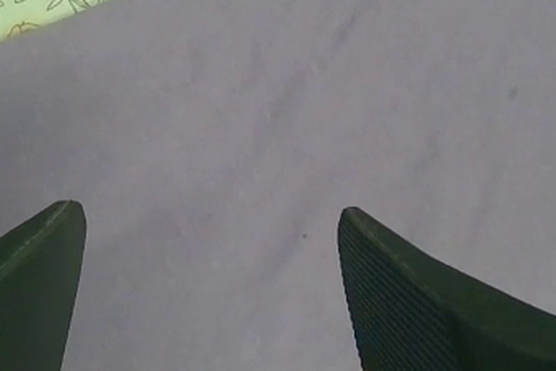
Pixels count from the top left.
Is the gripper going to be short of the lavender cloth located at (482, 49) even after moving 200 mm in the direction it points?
No.
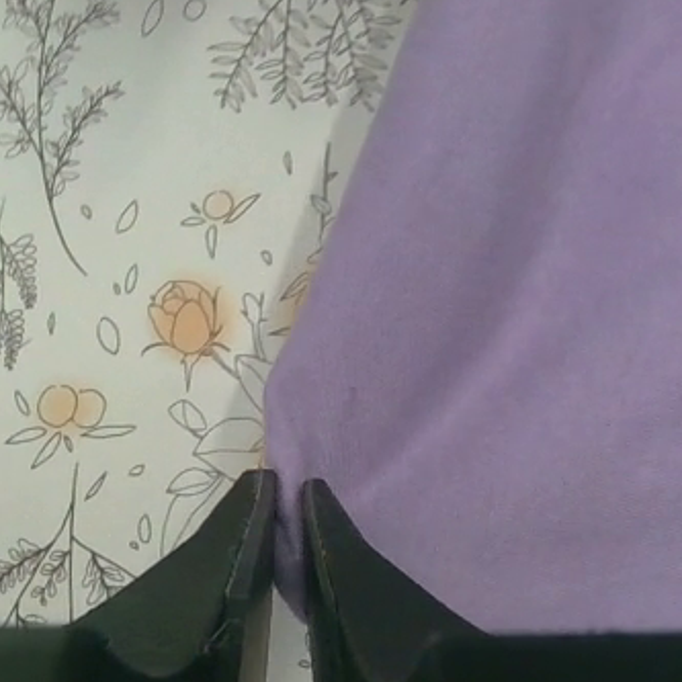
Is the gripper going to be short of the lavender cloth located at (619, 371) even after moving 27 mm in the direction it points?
Yes.
